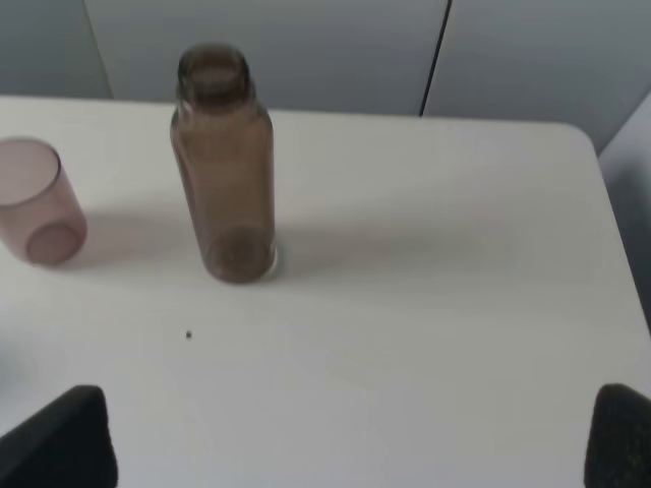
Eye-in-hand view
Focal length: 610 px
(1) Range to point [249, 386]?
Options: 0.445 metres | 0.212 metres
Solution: 0.445 metres
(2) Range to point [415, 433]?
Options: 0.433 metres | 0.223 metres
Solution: 0.433 metres
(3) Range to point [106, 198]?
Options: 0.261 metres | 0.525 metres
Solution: 0.525 metres
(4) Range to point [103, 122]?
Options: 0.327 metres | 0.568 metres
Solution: 0.568 metres
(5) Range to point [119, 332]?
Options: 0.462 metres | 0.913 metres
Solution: 0.462 metres
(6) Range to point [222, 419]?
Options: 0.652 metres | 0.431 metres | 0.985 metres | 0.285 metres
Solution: 0.431 metres
